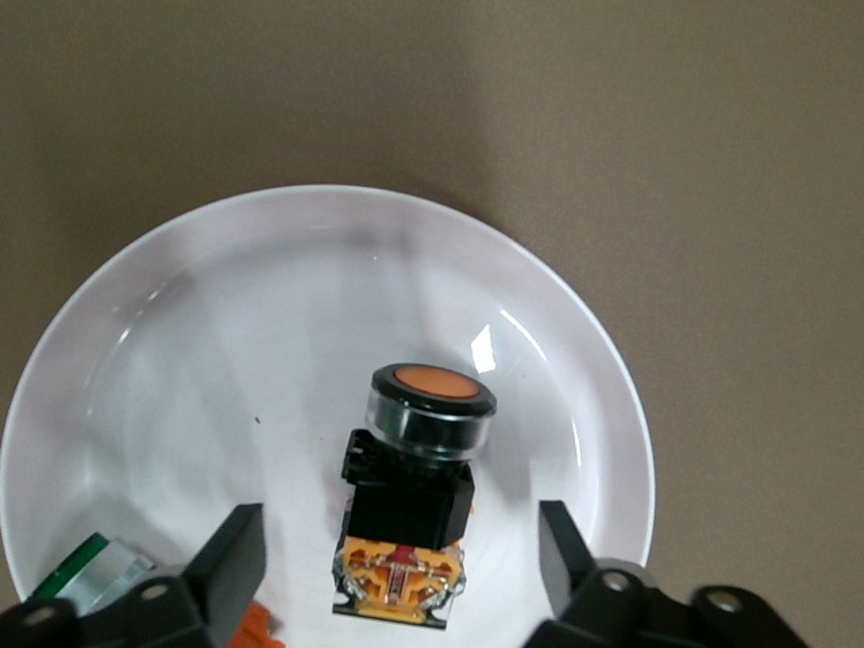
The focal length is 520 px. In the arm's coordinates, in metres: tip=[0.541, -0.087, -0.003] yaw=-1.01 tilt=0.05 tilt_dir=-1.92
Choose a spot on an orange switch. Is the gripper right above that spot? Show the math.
Orange switch: pixel (411, 493)
Where the gripper would land: (400, 516)
Gap right in the image ≈ 0.004 m
Gap up in the image ≈ 0.020 m
Image right, in the arm's axes = (cos(yaw), sin(yaw)) = (cos(-1.01), sin(-1.01)) = (0.532, -0.847)
Image up, in the arm's axes = (-sin(yaw), cos(yaw)) = (0.847, 0.532)
Move = gap right × image right + gap up × image up = 0.004 × (0.532, -0.847) + 0.020 × (0.847, 0.532) = (0.019, 0.007) m
New position = tip + move = (0.541, -0.087) + (0.019, 0.007) = (0.560, -0.080) m
Length of the move = √(0.019² + 0.007²) = 0.02025 m
Lined up (within 0.02 m)? 0.02025 ≥ 0.02, so no
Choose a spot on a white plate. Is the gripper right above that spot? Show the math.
White plate: pixel (203, 353)
Where the gripper would land: (400, 516)
Gap right in the image ≈ -0.058 m
Gap up in the image ≈ 0.053 m
Image right, in the arm's axes = (cos(yaw), sin(yaw)) = (cos(-1.01), sin(-1.01)) = (0.532, -0.847)
Image up, in the arm's axes = (-sin(yaw), cos(yaw)) = (0.847, 0.532)
Move = gap right × image right + gap up × image up = -0.058 × (0.532, -0.847) + 0.053 × (0.847, 0.532) = (0.014, 0.077) m
New position = tip + move = (0.541, -0.087) + (0.014, 0.077) = (0.555, -0.010) m
Length of the move = √(0.014² + 0.077²) = 0.078 m
Lined up (within 0.02 m)? 0.078 ≥ 0.02, so no
